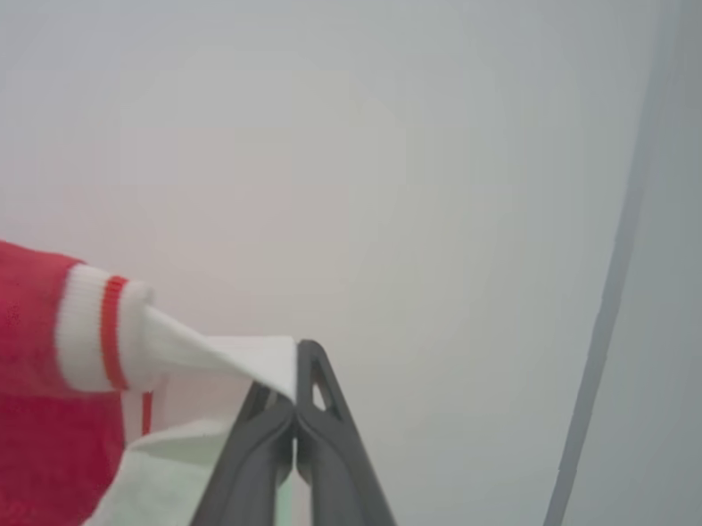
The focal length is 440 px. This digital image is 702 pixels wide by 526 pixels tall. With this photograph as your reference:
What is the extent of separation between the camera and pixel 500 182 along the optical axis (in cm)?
26.9

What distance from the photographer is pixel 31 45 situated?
222 mm

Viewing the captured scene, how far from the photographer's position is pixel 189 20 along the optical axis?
0.240 metres

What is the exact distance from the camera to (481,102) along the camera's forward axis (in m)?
0.266

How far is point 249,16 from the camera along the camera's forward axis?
245 millimetres

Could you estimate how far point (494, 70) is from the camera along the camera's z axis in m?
0.267

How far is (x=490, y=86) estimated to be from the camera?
0.267 m

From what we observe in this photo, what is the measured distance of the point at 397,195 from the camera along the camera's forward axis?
0.259 m

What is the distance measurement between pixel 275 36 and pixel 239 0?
0.094ft

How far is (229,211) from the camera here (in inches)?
9.42

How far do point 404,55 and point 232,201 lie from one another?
0.128 m

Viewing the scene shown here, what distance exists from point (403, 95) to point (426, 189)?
5.5 cm

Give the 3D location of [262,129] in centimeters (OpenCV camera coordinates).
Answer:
(-5.0, -7.5, 24.5)

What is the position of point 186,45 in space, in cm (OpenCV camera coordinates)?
(-9.2, -12.2, 23.9)

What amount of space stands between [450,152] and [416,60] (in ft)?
0.184

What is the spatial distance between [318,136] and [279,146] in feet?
0.075

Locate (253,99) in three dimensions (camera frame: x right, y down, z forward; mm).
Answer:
(-55, -92, 245)

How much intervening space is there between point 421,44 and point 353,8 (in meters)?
0.043
